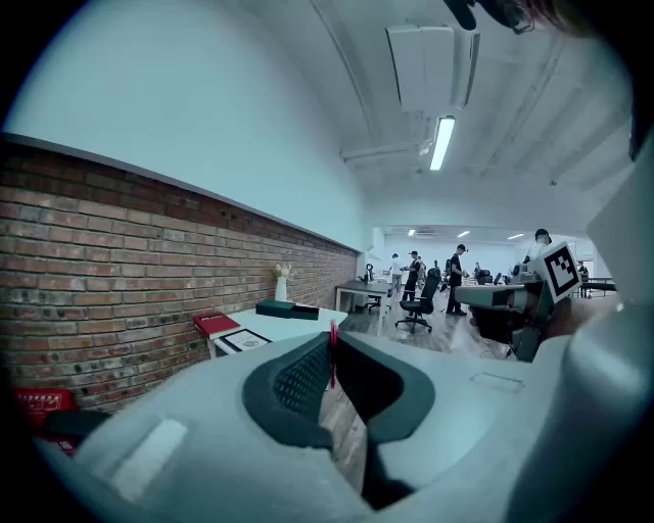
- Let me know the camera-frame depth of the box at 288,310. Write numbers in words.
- ninety-four centimetres
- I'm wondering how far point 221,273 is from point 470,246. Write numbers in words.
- six hundred fifty-four centimetres
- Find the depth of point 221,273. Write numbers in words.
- eighty-two centimetres
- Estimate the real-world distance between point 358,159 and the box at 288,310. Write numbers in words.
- two hundred forty-two centimetres
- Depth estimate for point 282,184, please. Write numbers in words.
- one hundred seven centimetres
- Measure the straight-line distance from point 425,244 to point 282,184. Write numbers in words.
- five hundred twenty-seven centimetres
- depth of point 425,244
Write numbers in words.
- four hundred eighty-three centimetres
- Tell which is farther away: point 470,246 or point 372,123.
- point 470,246
